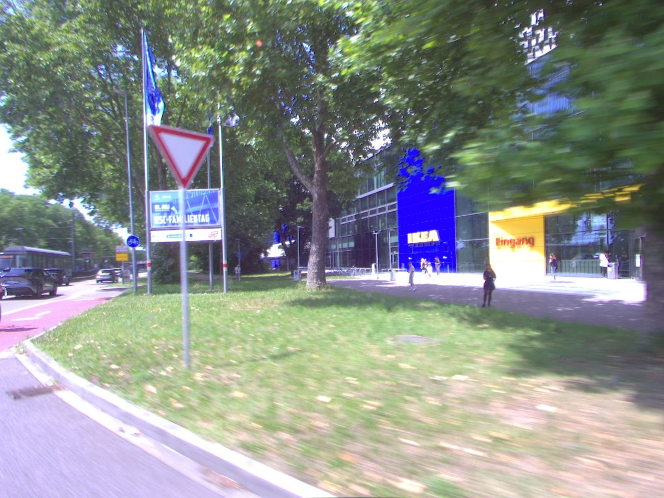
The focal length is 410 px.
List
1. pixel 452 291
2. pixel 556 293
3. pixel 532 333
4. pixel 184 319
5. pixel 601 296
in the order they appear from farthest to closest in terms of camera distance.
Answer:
pixel 452 291 > pixel 556 293 > pixel 601 296 > pixel 184 319 > pixel 532 333

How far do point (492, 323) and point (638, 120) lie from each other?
654 cm

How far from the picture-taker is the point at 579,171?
3.54 metres

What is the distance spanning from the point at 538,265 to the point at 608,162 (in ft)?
95.9

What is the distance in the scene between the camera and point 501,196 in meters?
4.19

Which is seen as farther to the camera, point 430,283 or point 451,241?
point 451,241

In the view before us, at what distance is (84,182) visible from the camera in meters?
28.8

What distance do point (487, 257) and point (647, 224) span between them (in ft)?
122

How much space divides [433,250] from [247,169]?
23.9 metres

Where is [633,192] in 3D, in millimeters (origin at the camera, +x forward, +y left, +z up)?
(4182, -3218, 582)

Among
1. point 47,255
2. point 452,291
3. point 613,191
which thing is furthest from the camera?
point 47,255

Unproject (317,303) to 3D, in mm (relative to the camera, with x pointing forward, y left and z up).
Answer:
(11770, 394, -1527)

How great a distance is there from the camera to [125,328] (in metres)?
8.38

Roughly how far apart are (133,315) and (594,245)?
207 feet

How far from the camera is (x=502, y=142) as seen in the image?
12.8 feet

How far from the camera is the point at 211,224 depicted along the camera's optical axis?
58.2 feet

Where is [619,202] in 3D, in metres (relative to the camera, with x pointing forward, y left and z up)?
(3.71, -2.73, 0.42)

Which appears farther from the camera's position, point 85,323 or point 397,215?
point 397,215

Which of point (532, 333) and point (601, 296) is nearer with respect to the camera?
point (532, 333)

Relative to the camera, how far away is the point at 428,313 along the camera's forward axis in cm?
990

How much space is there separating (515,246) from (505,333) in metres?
26.7

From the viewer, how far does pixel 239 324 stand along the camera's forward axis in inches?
315

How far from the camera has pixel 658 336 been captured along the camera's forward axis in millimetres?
4568
